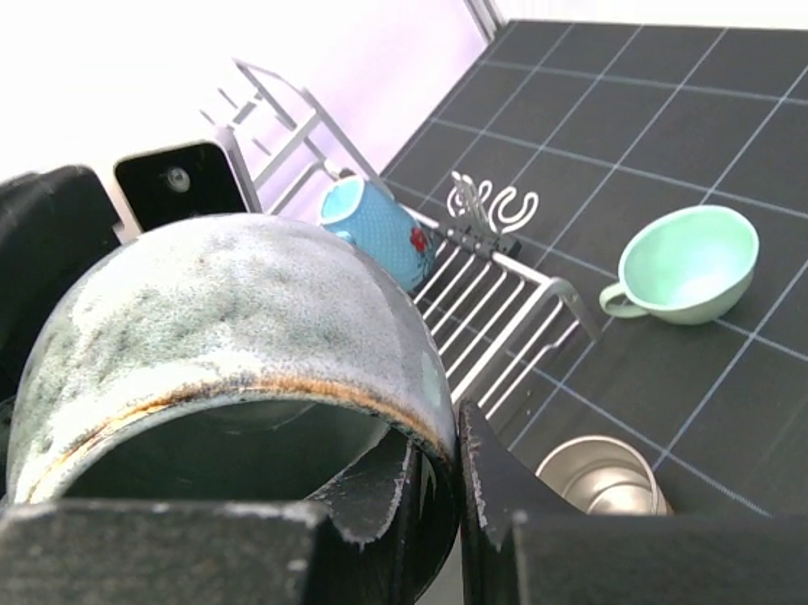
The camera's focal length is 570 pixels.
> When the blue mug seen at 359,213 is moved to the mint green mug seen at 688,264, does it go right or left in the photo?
right
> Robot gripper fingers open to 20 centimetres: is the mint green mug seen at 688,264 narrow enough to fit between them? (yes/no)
yes
